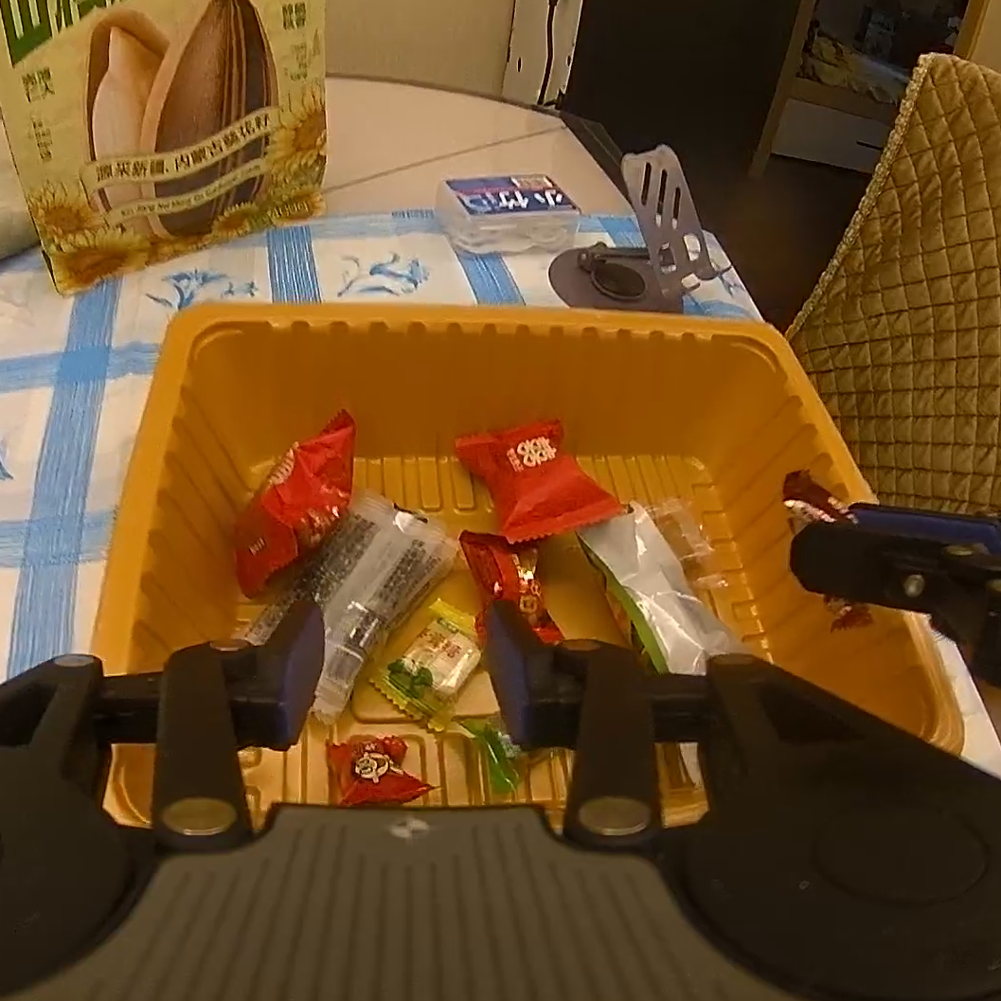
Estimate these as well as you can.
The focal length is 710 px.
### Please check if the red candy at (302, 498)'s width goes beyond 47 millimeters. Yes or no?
no

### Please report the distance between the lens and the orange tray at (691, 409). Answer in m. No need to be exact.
I'd estimate 0.31 meters.

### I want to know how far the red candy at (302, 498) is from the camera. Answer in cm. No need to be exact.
Looks like 25 centimeters.

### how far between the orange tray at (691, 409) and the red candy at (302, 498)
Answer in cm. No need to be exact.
It's about 18 centimeters.

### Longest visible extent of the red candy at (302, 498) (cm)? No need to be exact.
About 7 centimeters, I think.

